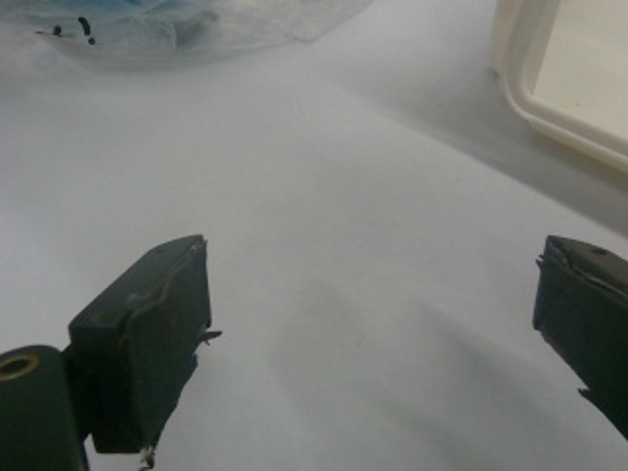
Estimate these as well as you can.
Farther one, pixel (144, 146) or pixel (542, 103)?
Answer: pixel (144, 146)
Farther one, pixel (391, 316) or pixel (216, 42)?
Answer: pixel (216, 42)
Farther one, pixel (418, 203) or pixel (597, 346)?
Answer: pixel (418, 203)
Any idea how far pixel (216, 42) is from pixel (597, 346)? A rough figure will do.
Answer: 21 cm
Find the depth of pixel (356, 350). A rough figure will do.
Answer: 12 cm
How distant is pixel (356, 350) from pixel (542, 103)? A rough figure will do.
Answer: 10 cm
how far is it pixel (144, 146) to pixel (418, 203)
A rough figure will do.
Answer: 11 cm
